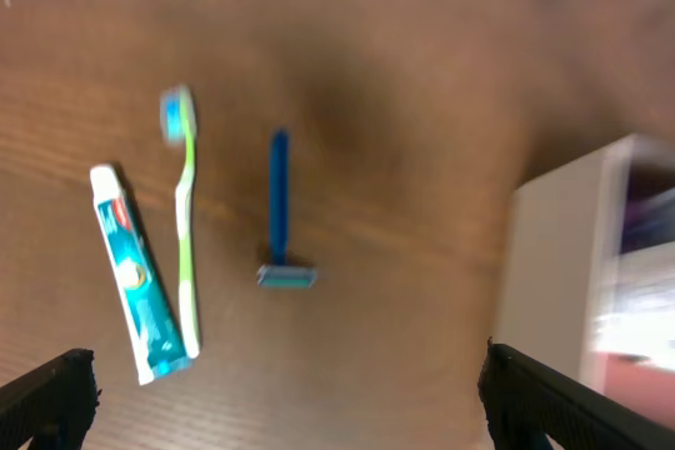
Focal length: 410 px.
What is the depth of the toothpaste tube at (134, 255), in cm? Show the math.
True size ≈ 14.5 cm
Edges: (112, 167), (165, 374)
Apparent size = √((165 − 112)² + (374 − 167)²) = 214 px
Depth = focal length × true size ÷ apparent size = 410 × 14.5 ÷ 214 = 27.8 cm
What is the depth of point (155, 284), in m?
0.27
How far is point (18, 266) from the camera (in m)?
0.28
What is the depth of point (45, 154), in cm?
29.8
